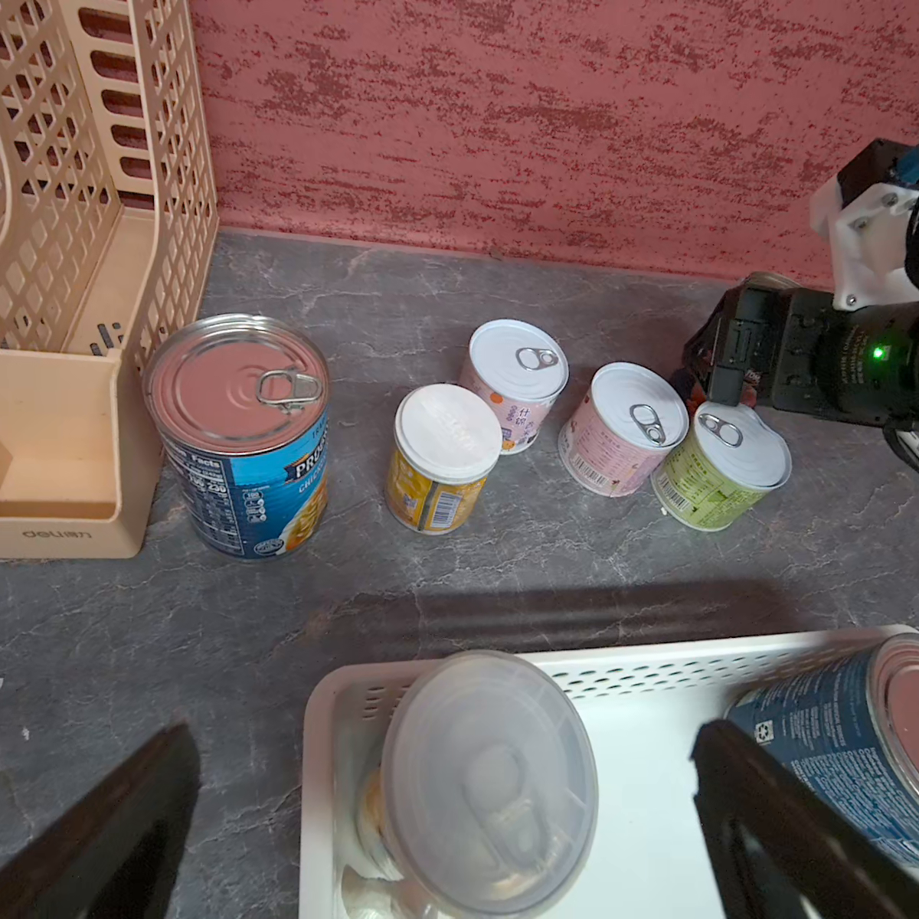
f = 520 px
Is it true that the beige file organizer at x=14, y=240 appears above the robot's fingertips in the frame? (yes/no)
Yes
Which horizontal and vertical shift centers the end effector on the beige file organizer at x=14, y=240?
Left 10.1 inches, up 2.2 inches
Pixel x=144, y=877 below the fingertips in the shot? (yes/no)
Yes
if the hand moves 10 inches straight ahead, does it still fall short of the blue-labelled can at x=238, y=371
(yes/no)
No
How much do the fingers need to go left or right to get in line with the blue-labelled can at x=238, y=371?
Left 4.1 inches
